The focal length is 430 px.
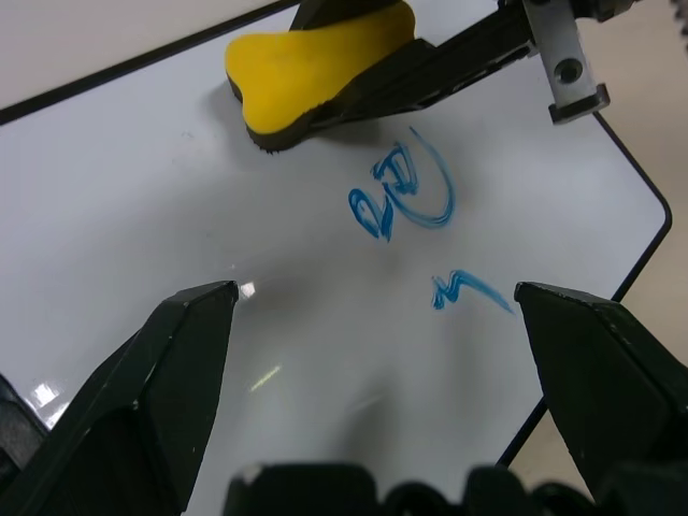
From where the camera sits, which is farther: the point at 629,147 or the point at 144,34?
the point at 629,147

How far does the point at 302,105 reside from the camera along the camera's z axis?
13.9 centimetres

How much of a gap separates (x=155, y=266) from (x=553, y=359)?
112 millimetres

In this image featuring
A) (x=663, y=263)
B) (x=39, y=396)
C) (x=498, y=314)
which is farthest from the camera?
(x=663, y=263)

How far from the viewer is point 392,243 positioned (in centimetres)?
16.4

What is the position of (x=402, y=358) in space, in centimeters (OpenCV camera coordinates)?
(2.1, 3.5, 15.2)

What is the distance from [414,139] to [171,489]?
0.508ft

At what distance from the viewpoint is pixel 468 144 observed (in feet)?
0.625

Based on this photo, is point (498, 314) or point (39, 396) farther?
point (498, 314)

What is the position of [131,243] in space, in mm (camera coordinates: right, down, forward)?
(-65, -5, 130)

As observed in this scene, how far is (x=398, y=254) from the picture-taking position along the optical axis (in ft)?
0.535

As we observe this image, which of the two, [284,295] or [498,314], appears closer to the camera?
[284,295]

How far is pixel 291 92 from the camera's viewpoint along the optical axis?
0.138m

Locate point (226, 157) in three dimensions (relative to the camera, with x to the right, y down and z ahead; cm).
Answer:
(-4.1, -3.6, 14.9)

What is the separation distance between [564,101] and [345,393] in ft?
0.351

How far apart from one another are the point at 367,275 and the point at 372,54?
7.7 centimetres

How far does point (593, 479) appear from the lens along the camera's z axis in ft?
0.244

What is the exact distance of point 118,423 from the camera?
2.33 inches

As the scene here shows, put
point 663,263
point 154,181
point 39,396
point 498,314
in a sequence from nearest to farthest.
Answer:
point 39,396
point 154,181
point 498,314
point 663,263

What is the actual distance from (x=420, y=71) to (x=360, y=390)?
102 mm

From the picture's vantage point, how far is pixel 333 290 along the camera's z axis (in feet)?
0.492

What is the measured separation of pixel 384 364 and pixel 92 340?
9.1 centimetres

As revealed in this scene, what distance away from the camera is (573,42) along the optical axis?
4.01 inches
